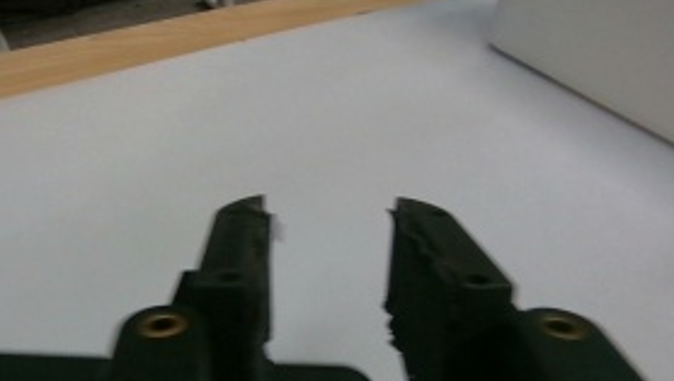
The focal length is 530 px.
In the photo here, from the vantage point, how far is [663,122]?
344mm

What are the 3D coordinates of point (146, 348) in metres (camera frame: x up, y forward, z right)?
(-0.021, 0.066, -0.025)

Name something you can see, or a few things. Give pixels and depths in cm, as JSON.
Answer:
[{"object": "long white bin", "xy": [641, 69], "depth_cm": 34.3}]

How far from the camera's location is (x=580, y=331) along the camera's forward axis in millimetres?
73

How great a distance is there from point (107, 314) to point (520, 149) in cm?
24.5

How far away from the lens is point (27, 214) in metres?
0.226

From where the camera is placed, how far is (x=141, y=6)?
1.831 m

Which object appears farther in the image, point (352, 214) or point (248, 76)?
point (248, 76)

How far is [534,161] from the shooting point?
317mm

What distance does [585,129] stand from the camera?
35.0 centimetres

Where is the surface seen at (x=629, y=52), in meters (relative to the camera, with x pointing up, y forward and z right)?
(0.083, 0.344, 0.175)

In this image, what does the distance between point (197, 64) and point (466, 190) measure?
190 mm

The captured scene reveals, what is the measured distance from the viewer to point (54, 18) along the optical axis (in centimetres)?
168.6

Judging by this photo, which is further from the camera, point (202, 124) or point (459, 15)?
point (459, 15)

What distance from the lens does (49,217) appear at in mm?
228

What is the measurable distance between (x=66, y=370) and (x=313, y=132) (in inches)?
7.32

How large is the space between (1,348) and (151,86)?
0.618 ft

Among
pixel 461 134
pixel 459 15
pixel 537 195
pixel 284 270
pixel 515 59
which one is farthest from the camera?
pixel 459 15
